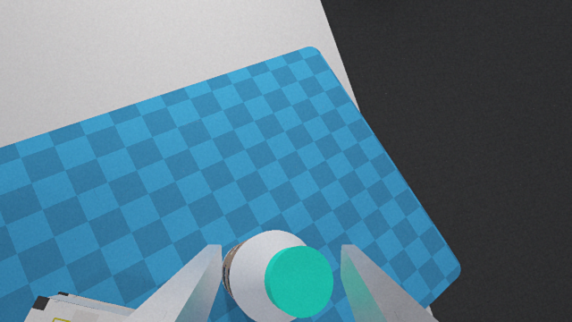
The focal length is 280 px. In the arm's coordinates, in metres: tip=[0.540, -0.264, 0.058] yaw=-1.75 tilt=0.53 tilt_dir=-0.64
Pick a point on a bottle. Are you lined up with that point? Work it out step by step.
Bottle: pixel (285, 277)
Where the gripper would land: (276, 260)
Offset right in the image ≈ 0.003 m
Offset up in the image ≈ -0.008 m
Image right, in the arm's axes = (cos(yaw), sin(yaw)) = (cos(-1.75), sin(-1.75)) = (-0.178, -0.984)
Image up, in the arm's axes = (-sin(yaw), cos(yaw)) = (0.984, -0.178)
Move = offset right · image right + offset up · image up = 0.003 · (-0.178, -0.984) + (-0.008) · (0.984, -0.178) = (-0.008, -0.002) m
Target = tip + move = (0.540, -0.264) + (-0.008, -0.002) = (0.532, -0.266) m
Distance to move = √((-0.008)² + (-0.002)²) = 0.008 m
Lined up (within 0.02 m)? 0.008 < 0.02, so yes
